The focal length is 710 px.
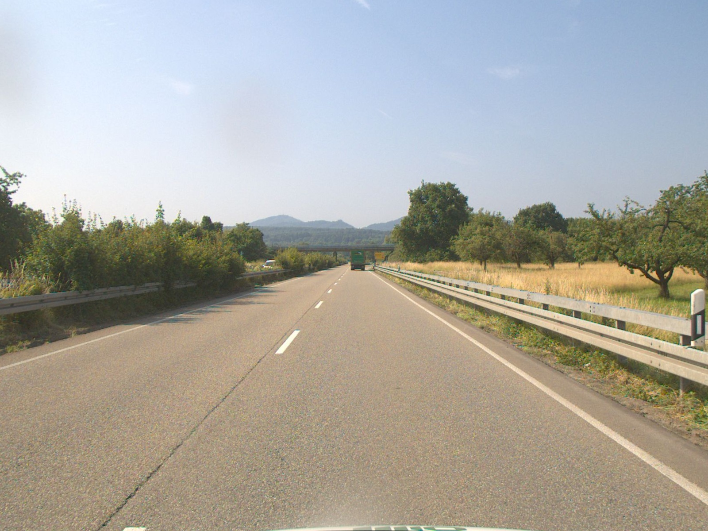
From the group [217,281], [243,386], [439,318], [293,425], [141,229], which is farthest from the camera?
[217,281]

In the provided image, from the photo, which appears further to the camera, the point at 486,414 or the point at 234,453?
the point at 486,414

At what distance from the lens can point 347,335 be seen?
49.2 ft

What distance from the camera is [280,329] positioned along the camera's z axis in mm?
16020

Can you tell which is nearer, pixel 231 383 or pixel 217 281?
pixel 231 383

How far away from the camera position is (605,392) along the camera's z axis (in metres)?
8.77

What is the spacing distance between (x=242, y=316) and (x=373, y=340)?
21.6 feet

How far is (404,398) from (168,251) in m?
19.4

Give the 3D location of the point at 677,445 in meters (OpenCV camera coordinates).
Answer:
(2.79, 1.48, 6.10)

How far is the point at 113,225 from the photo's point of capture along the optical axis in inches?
848

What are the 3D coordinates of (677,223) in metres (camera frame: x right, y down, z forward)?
(19.00, -2.35, 41.54)

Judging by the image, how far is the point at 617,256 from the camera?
37.7 m

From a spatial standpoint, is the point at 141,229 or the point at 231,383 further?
the point at 141,229

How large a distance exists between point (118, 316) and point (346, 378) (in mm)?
12356

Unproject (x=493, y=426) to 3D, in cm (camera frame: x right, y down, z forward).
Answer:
(134, 147, 682)

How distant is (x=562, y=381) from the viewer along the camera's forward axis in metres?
9.29

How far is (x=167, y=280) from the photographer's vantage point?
25.4m

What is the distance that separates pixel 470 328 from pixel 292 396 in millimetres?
9128

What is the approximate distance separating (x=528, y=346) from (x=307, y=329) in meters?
4.99

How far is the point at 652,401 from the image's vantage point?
27.0ft

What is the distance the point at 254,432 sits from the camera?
6.46m

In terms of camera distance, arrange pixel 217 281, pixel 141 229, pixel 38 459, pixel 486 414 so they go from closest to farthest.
pixel 38 459
pixel 486 414
pixel 141 229
pixel 217 281

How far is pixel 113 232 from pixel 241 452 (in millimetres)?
15174
